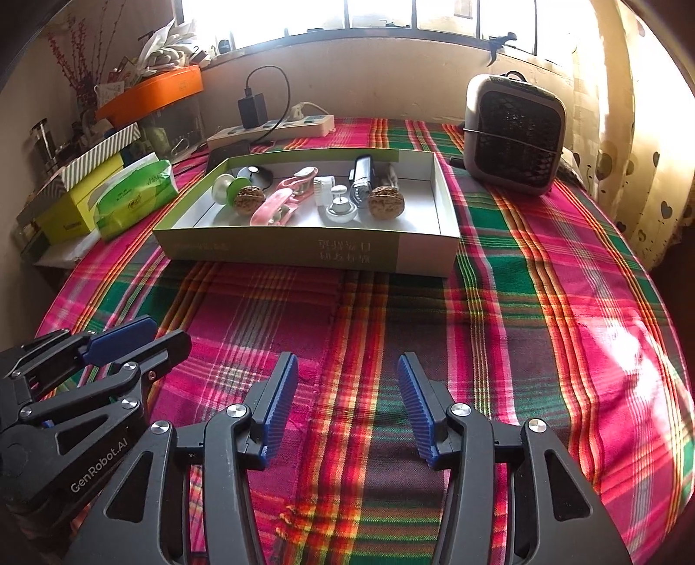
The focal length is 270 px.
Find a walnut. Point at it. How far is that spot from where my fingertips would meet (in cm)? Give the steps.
Where the fingertips would meet: at (347, 365), depth ≈ 12.9 cm
Walnut: at (387, 203), depth ≈ 20.1 cm
Ahead = object depth - fingertip depth = 20.1 - 12.9 = 7.2 cm
Right of the fingertips ≈ 3.2 cm
Down from the fingertips ≈ -10.6 cm
Distance = √(ahead² + right² + down²) = √(7.2² + 3.2² + (-10.6)²) = 13.2 cm
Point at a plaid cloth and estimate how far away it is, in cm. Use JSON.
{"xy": [548, 320], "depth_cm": 14.2}
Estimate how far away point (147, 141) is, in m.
0.402
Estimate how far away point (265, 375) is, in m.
0.137
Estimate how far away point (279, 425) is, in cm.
8.1
